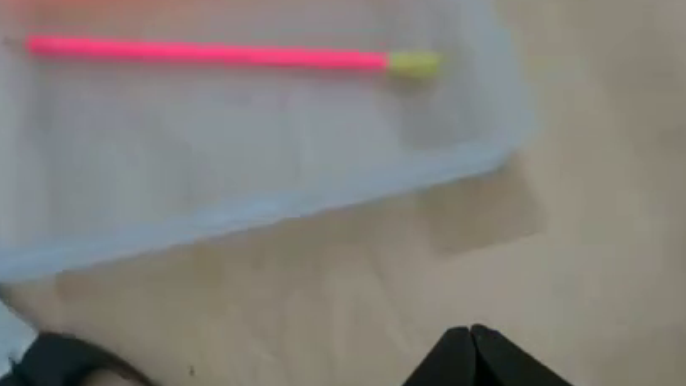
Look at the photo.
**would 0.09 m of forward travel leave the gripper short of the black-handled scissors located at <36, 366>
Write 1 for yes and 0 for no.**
0

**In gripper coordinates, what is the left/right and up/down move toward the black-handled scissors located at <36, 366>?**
0.144 m to the left, then 0.048 m down

